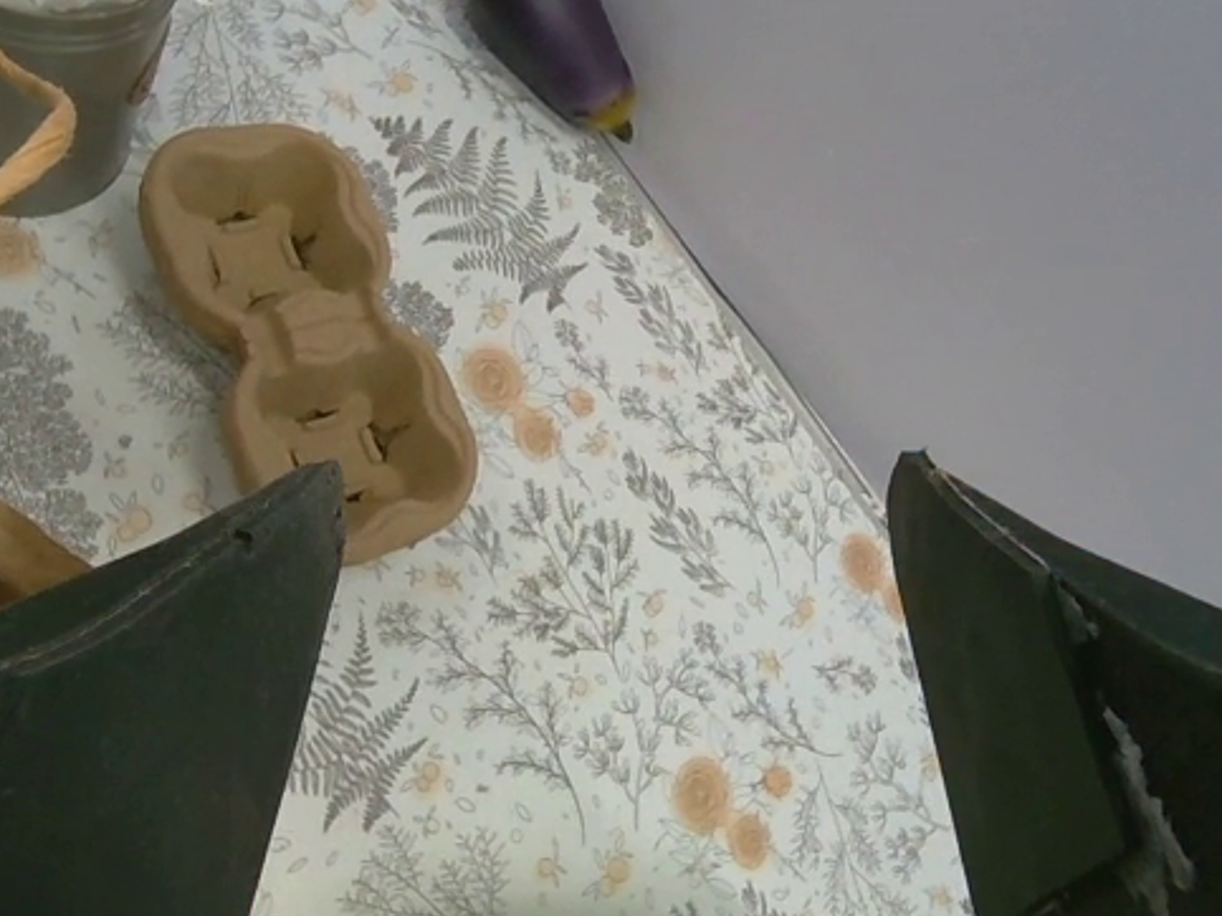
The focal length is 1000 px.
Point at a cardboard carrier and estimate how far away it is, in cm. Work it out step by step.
Position in the image: (309, 335)
Endpoints: (218, 128), (394, 550)
Apparent span = √((394 - 218)² + (550 - 128)²) = 457 px
Real span ≈ 21.5 cm
Distance from the camera = focal length × real span / apparent span = 1000 × 21.5 / 457 = 47.0 cm
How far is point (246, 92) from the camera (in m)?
0.550
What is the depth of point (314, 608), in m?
0.135
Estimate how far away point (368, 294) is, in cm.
48.2
